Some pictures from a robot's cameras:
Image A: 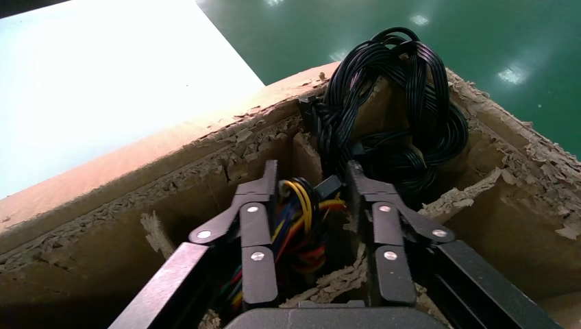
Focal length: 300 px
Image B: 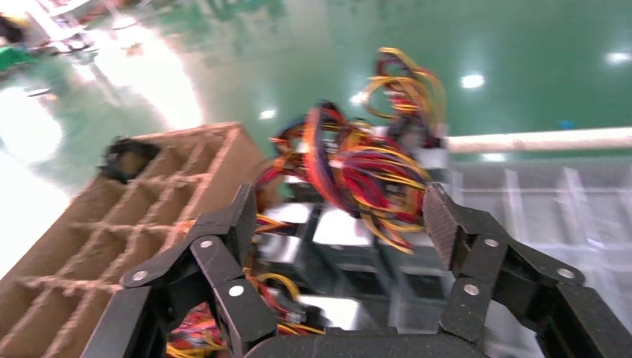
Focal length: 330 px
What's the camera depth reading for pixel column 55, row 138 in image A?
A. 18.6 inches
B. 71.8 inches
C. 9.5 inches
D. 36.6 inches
A
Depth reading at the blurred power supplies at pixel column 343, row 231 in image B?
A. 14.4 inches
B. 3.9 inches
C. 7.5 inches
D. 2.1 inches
A
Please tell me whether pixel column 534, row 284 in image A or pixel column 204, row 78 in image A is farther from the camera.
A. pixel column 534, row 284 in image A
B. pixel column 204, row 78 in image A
B
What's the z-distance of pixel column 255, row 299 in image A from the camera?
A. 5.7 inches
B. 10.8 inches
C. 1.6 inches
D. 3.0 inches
D
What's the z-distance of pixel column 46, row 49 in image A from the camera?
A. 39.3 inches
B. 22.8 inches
B
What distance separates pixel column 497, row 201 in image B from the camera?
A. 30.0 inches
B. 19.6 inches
B
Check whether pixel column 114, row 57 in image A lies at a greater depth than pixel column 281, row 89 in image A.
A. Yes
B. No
A
